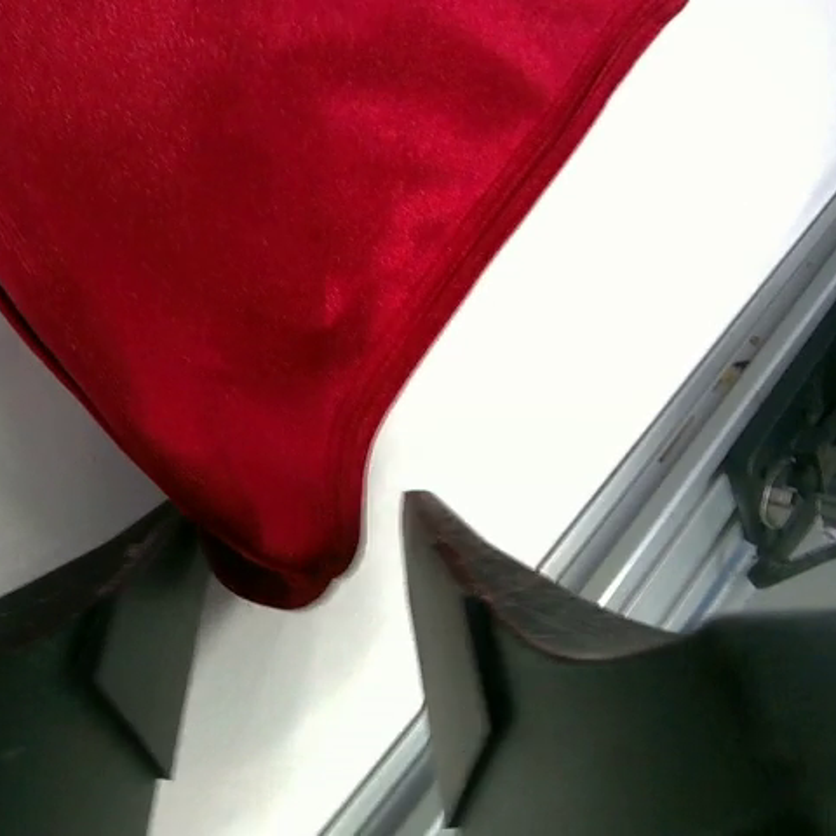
Can you confirm the bright red cloth napkin at x=230, y=208 lies to the right of the end effector? Yes or no?
no

In the direction the fingers point, how far is the bright red cloth napkin at x=230, y=208 ahead of the jaws? Answer in a sentence.
Counting only the direction the gripper points, the bright red cloth napkin at x=230, y=208 is ahead of the jaw tips by 4.4 cm.

